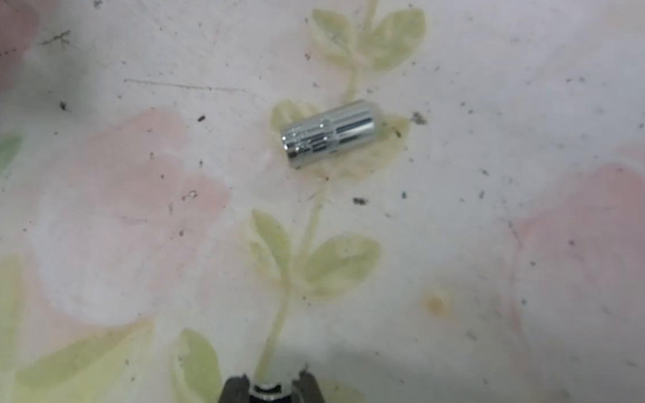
depth reading for the loose chrome socket at 331,133 (cm) = 10.9
measured depth of the spot at 133,299 (cm) = 10.9
the spot at 223,295 z distance from camera (cm) = 11.0
